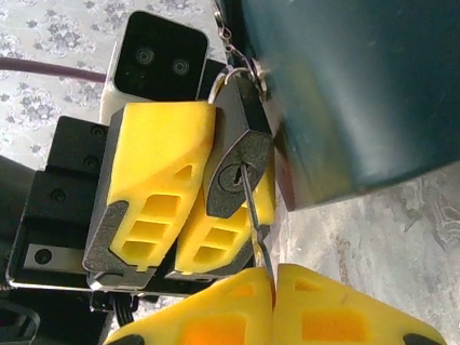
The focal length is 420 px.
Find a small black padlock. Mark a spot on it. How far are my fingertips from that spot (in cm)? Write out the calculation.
Where the fingertips would meet: at (274, 289), depth ≈ 9.3 cm
Small black padlock: at (242, 129), depth ≈ 10.8 cm
Forward = object depth - fingertip depth = 10.8 - 9.3 = 1.5 cm
Right of the fingertips ≈ -0.8 cm
Down from the fingertips ≈ -3.5 cm
Distance = sqrt(forward^2 + right^2 + down^2) = sqrt(1.5^2 + (-0.8)^2 + (-3.5)^2) = 3.9 cm
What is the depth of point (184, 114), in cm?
12.6
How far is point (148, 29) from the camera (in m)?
0.202
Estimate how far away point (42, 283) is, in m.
0.162
